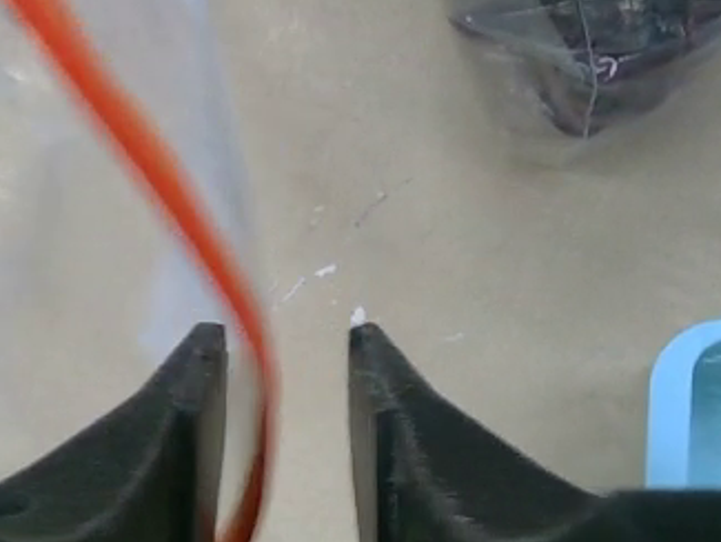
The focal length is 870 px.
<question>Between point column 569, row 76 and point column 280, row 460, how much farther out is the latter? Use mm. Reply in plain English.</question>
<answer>The distance from the camera to point column 280, row 460 exceeds that to point column 569, row 76 by 53 mm.</answer>
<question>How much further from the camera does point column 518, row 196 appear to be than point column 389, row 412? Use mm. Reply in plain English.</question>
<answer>Point column 518, row 196 is farther from the camera than point column 389, row 412 by 234 mm.</answer>
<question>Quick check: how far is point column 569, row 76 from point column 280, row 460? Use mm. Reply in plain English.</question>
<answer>Between point column 569, row 76 and point column 280, row 460, the distance is 176 mm.</answer>
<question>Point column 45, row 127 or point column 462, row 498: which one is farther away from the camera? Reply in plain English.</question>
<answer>Of point column 45, row 127 and point column 462, row 498, the more distant from the viewpoint is point column 45, row 127.</answer>
